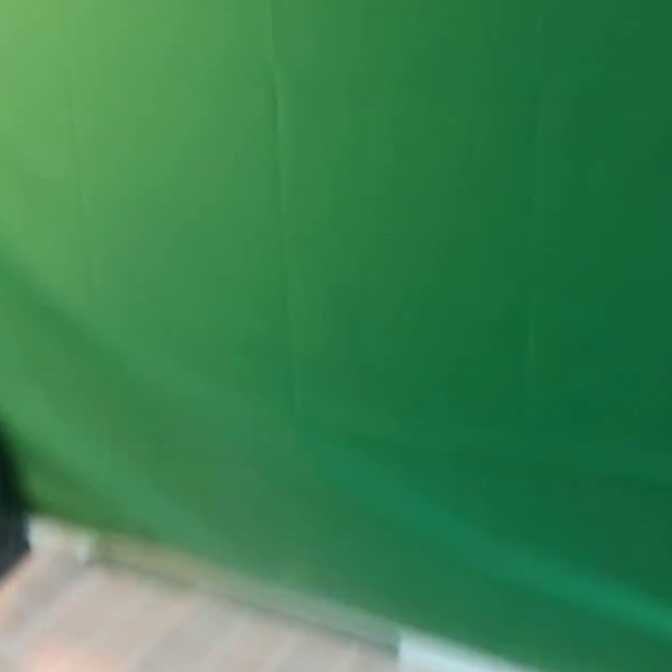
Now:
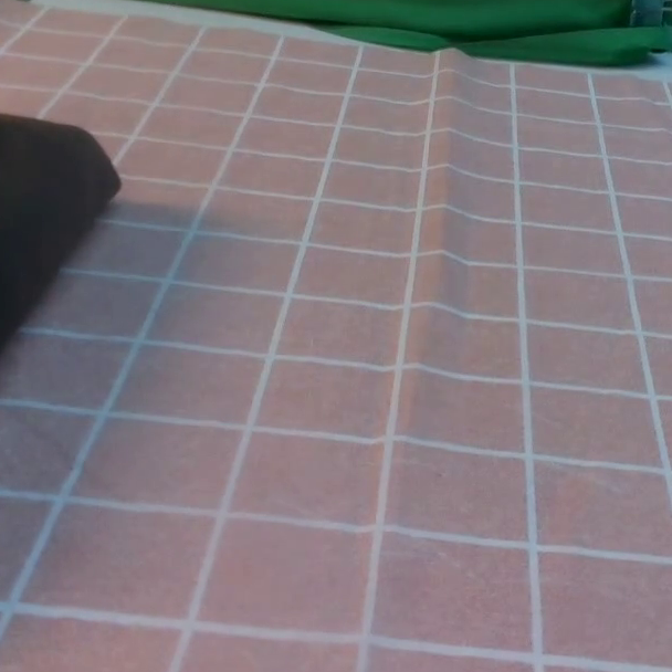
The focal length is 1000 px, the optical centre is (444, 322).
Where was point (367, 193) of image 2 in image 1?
out of view
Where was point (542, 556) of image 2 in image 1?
out of view
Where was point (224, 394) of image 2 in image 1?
out of view
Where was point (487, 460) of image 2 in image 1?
out of view
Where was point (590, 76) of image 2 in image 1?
out of view
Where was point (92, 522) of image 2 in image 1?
out of view
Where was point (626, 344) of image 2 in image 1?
out of view
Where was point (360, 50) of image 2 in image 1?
out of view
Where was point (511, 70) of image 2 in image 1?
out of view
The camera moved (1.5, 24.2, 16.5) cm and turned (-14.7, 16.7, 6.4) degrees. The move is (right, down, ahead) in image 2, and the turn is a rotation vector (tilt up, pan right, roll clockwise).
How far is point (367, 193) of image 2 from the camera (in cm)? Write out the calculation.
Match in image 1: out of view, so can't triangulate
Depth by eye ≈ 47.4 cm
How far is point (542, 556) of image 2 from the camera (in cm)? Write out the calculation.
Match in image 1: out of view, so can't triangulate
Depth by eye ≈ 30.8 cm
